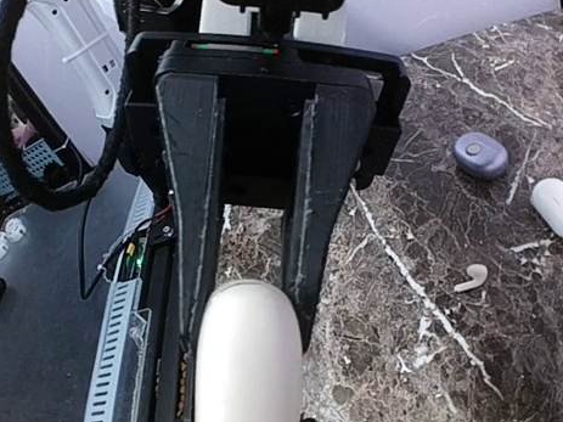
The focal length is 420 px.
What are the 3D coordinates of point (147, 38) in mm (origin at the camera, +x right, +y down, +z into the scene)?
(-46, -61, 133)

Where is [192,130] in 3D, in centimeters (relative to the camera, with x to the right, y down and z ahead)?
(-2.5, -2.3, 11.4)

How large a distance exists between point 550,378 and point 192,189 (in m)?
0.28

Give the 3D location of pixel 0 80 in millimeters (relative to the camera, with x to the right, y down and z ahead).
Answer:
(-70, -34, 86)

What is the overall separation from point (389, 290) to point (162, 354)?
0.22m

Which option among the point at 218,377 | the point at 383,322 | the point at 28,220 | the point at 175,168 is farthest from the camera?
the point at 28,220

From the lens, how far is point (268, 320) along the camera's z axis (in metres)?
0.09

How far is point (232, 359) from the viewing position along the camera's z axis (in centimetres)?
8.0

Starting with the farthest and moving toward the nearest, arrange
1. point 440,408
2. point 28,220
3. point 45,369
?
point 28,220 > point 45,369 > point 440,408

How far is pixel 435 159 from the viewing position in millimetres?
435

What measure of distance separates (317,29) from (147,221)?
451mm

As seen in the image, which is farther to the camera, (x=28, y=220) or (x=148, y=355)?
(x=28, y=220)

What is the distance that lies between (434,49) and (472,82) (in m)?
0.13

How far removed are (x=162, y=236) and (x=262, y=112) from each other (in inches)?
15.87

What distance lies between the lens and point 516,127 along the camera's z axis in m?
0.42

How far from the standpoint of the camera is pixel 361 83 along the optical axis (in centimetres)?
12.7

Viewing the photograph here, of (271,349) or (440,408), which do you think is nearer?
(271,349)

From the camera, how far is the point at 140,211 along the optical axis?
578 mm

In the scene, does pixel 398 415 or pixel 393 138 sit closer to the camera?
pixel 393 138

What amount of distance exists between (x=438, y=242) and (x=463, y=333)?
95 mm

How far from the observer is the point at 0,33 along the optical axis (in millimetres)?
81

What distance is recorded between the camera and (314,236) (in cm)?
11.0

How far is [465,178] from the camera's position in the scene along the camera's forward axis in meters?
0.40
